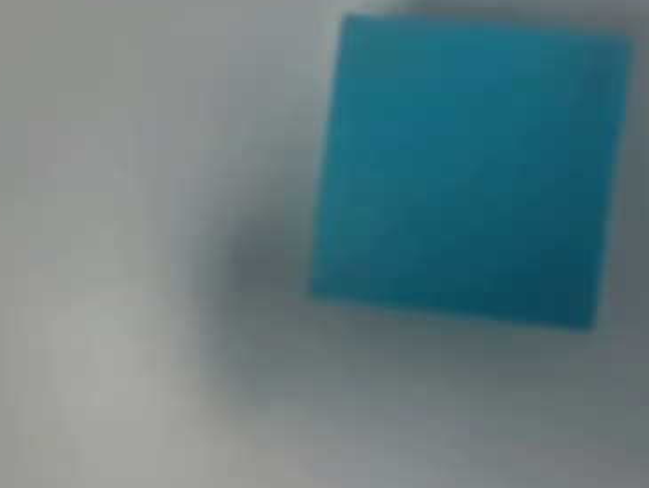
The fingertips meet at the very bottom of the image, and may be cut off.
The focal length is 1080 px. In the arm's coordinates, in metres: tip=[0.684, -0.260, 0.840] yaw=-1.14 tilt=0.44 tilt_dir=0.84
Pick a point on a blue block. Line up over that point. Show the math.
Blue block: pixel (475, 134)
Going straight down, the gripper lands at: (363, 376)
Offset right in the picture ≈ 0.019 m
Offset up in the picture ≈ 0.041 m
Picture right, in the arm's axes = (cos(yaw), sin(yaw)) = (cos(-1.14), sin(-1.14)) = (0.418, -0.909)
Picture up, in the arm's axes = (-sin(yaw), cos(yaw)) = (0.909, 0.418)
Move = offset right × picture right + offset up × picture up = 0.019 × (0.418, -0.909) + 0.041 × (0.909, 0.418) = (0.045, 0.000) m
New position = tip + move = (0.684, -0.260) + (0.045, 0.000) = (0.729, -0.260) m
Distance to move = √(0.045² + 0.000²) = 0.045 m
Lined up to begin with (within 0.02 m)? 0.045 ≥ 0.02, so no
